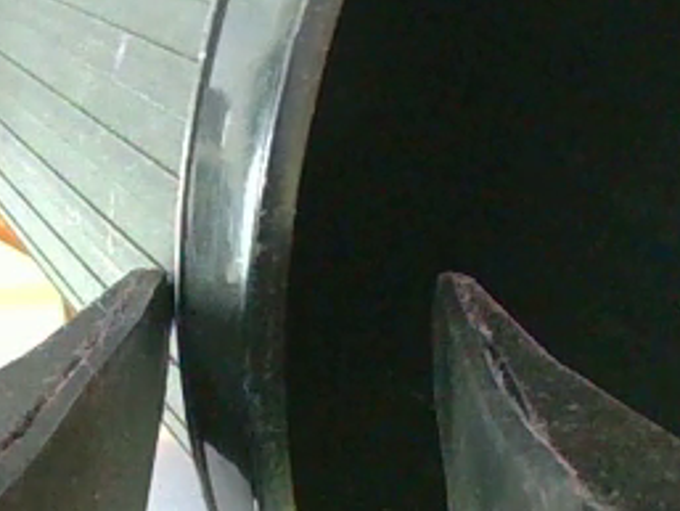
Distance, the surface at (223, 86) to the surface at (456, 390)? Give it in meters. -> 0.044
Depth reading at the surface at (284, 499)? Give it in meters. -> 0.131
Which one is deeper in the image, the surface at (46, 289) or the surface at (625, 191)? -> surface at (46, 289)
How far away from the viewer does the surface at (456, 390) sit? Give it in meters. -> 0.121
Looking at this photo, what's the depth of the surface at (546, 438)? Give it in meters. -> 0.088
What is the depth value of the surface at (223, 86)? Give it in meters. -> 0.120
How far off is the surface at (284, 499) from the surface at (46, 289)? Give it in meters. -> 0.513
How far away does the surface at (660, 499) sit from the point where this was shot? Give it in meters. -> 0.072
